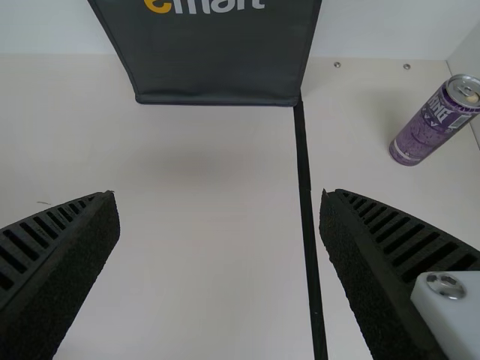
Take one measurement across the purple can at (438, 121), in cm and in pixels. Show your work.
Real size ≈ 5.8 cm
Edges: (424, 104), (451, 136)
Apparent size = sqrt((451 - 424)^2 + (136 - 104)^2) = 42 px
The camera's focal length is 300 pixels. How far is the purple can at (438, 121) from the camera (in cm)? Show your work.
Depth = focal length * real size / apparent size = 300 * 5.8 / 42 = 41.4 cm
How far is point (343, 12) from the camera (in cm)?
51.0
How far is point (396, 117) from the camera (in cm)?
53.5
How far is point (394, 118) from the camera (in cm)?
53.4
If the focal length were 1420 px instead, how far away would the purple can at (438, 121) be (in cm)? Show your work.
Depth = focal length * real size / apparent size = 1420 * 5.8 / 42 = 196.1 cm
